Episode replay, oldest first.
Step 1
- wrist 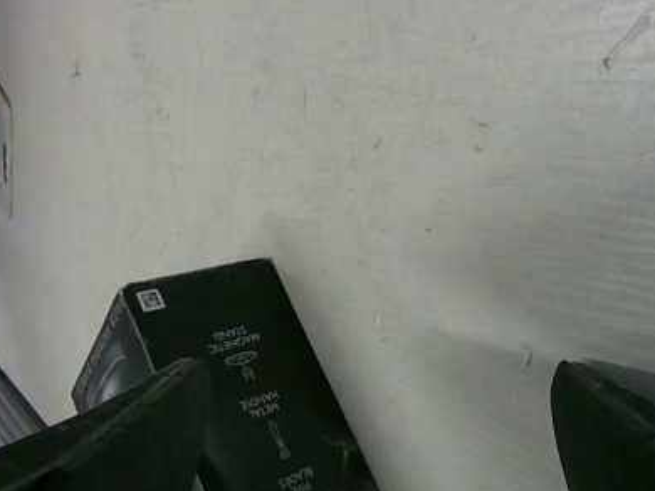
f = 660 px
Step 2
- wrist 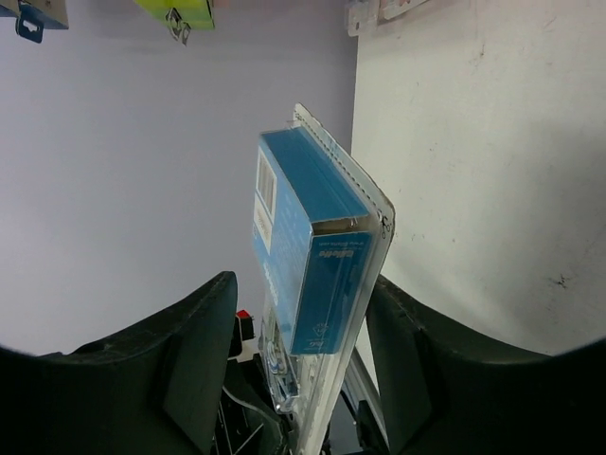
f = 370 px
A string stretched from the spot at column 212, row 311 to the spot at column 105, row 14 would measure five hundred forty-six millimetres.
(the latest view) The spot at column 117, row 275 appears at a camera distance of six hundred twenty millimetres.
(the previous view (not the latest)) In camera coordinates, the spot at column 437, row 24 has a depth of one hundred sixty-two millimetres.
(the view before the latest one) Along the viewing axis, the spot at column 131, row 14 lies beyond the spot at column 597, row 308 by one hundred sixty-two millimetres.
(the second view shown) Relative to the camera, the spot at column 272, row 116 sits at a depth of five hundred eighty millimetres.
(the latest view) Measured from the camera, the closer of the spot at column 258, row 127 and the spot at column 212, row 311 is the spot at column 212, row 311.
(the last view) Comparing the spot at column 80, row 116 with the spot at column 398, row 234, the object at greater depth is the spot at column 80, row 116.
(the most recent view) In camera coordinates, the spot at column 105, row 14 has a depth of four hundred ninety-four millimetres.
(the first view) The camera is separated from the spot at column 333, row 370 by two hundred twenty millimetres.
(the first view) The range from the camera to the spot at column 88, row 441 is ninety-six millimetres.
